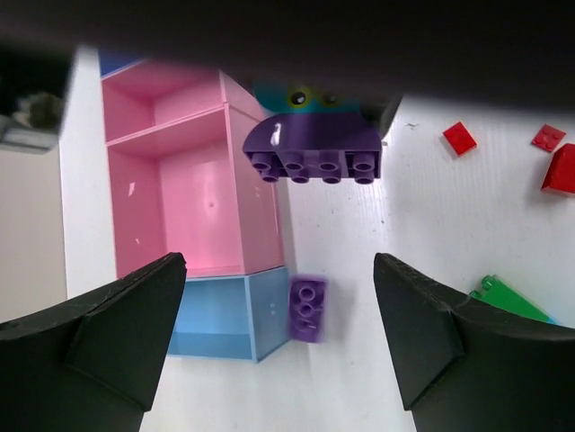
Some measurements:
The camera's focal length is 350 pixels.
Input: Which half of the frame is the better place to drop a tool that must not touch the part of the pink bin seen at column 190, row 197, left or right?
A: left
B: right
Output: B
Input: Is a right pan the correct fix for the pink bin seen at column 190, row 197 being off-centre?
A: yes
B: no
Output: B
